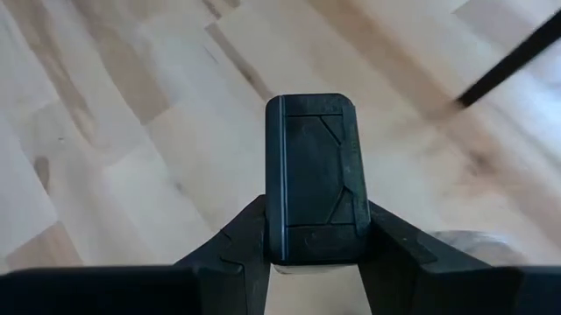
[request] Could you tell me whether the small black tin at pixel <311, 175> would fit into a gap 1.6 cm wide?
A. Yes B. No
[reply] B. No
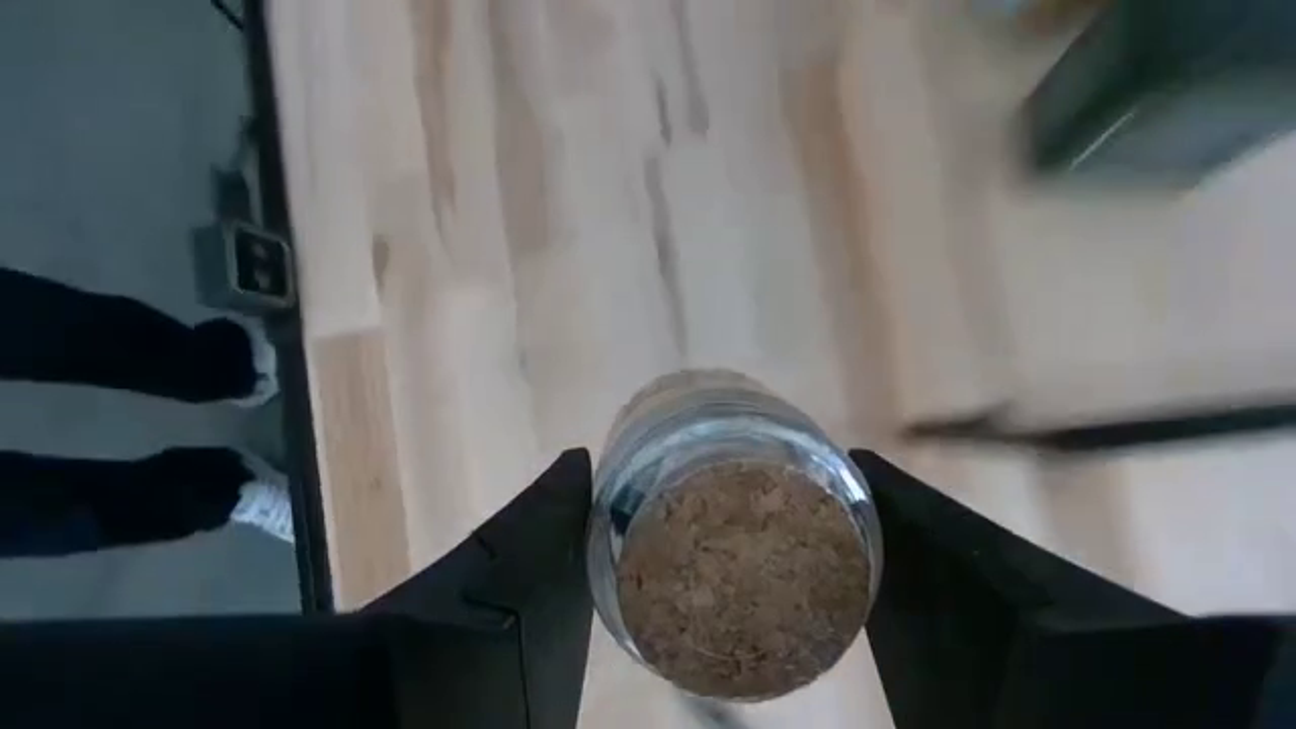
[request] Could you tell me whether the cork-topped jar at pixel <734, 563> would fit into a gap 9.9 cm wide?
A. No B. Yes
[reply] B. Yes
